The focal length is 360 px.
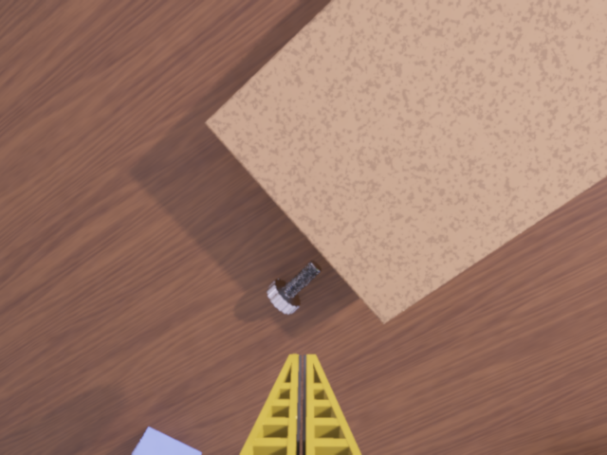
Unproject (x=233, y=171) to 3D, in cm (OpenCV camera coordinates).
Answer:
(-3.5, -2.9, 18.4)

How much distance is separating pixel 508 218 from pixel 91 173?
0.655ft

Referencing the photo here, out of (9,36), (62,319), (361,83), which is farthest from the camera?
(62,319)

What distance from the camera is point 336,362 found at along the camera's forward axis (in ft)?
0.71

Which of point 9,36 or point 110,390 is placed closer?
point 9,36

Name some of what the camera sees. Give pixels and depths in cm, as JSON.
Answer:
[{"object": "box", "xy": [455, 124], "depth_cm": 13.7}, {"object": "bolt", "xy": [288, 291], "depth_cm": 18.9}]

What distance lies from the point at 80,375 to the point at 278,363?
0.417 feet

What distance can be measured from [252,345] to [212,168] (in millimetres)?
107

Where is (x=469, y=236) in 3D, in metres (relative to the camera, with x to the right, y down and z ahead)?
(0.070, 0.004, 0.151)

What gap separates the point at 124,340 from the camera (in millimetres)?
221

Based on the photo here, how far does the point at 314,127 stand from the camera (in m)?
0.14

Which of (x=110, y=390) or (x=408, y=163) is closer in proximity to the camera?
(x=408, y=163)

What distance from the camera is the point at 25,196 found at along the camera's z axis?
0.20 m

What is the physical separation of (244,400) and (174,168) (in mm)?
149

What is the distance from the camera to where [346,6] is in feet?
0.42

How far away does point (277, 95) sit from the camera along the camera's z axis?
0.14 m

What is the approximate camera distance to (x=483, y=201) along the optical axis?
0.479 ft

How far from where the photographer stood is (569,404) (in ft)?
0.71
